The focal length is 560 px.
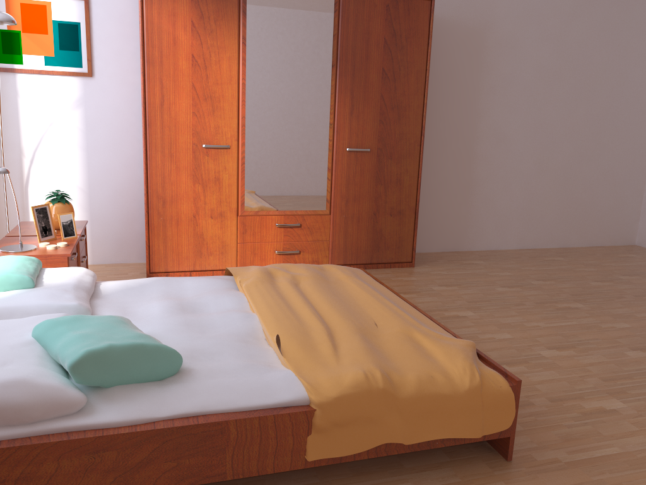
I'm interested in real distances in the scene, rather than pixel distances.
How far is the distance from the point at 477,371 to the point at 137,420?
3.43 ft

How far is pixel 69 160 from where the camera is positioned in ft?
12.9

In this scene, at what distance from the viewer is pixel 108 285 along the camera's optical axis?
255 centimetres

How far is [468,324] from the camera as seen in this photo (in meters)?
3.19

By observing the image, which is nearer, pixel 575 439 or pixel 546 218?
pixel 575 439

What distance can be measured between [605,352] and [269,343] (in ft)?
6.05

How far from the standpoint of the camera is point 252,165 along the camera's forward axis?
12.6 feet

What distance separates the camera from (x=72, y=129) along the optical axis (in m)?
3.89

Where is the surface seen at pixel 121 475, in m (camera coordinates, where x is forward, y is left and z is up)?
(1.49, 0.54, -0.62)

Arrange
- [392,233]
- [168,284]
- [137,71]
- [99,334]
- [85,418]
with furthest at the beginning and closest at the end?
[392,233] → [137,71] → [168,284] → [99,334] → [85,418]

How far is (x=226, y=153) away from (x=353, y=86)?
39.9 inches

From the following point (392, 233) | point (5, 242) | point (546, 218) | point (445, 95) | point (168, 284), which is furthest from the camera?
point (546, 218)

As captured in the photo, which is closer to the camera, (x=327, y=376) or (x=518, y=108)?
(x=327, y=376)

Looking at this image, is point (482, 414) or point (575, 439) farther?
point (575, 439)

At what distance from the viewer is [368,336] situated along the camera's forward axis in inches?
81.3

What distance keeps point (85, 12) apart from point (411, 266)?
2.94m

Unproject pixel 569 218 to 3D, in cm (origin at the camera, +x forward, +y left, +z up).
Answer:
(534, -236, 23)

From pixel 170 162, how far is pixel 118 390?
7.66 ft

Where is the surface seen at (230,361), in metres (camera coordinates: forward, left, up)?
(1.84, 0.30, -0.39)

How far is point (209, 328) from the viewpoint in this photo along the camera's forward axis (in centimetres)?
213

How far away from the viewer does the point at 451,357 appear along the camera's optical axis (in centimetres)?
190

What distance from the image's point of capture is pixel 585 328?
3.19 metres

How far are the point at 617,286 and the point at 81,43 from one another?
415 centimetres
